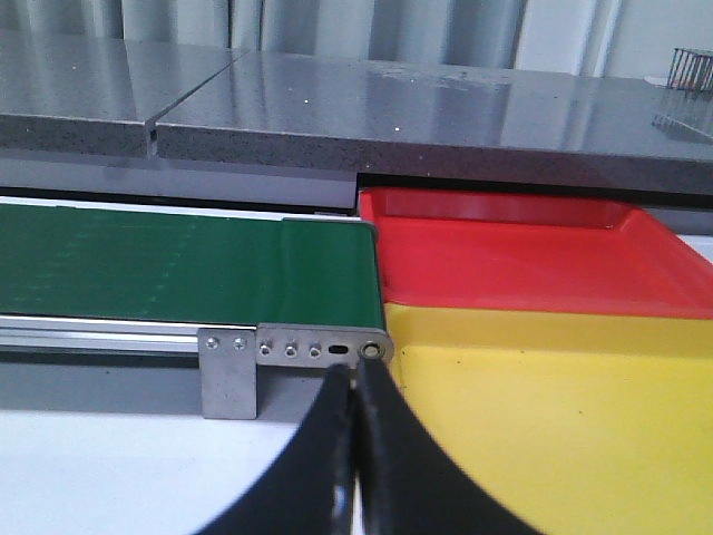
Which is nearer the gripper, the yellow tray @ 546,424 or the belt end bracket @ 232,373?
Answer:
belt end bracket
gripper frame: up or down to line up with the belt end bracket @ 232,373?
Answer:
down
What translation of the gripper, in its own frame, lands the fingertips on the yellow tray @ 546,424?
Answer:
0.120 m to the right, 0.157 m down and 0.199 m forward
